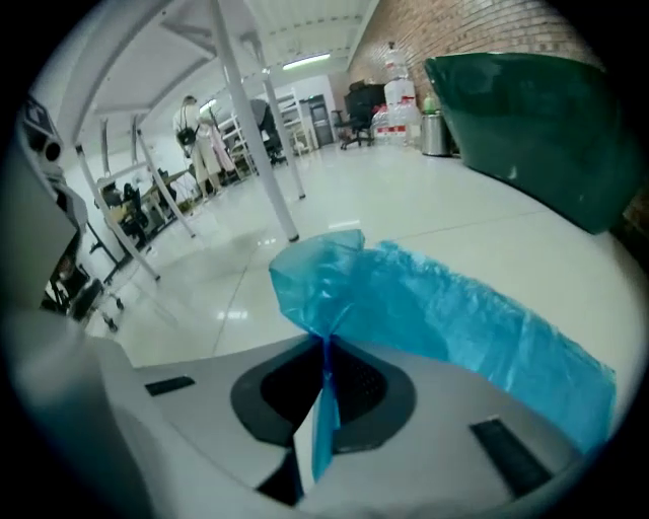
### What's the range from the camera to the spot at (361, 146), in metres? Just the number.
2.053

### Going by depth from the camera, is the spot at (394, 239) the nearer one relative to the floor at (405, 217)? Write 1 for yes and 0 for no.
1

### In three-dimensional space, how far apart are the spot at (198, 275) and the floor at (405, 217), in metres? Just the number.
0.620

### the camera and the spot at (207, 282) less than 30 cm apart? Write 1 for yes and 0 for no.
0

